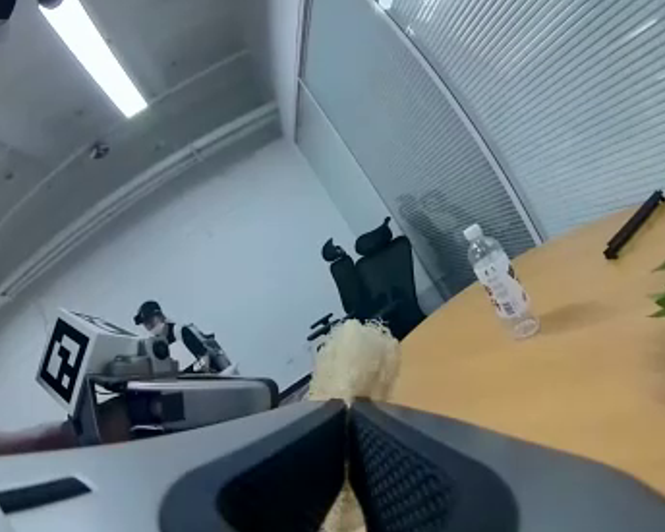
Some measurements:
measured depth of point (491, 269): 0.45 meters
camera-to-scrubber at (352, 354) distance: 0.12 meters
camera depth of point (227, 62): 2.72 meters
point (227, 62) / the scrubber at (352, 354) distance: 3.63 meters
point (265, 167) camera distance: 3.42 meters
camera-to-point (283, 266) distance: 3.27 meters
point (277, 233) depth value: 3.32 meters
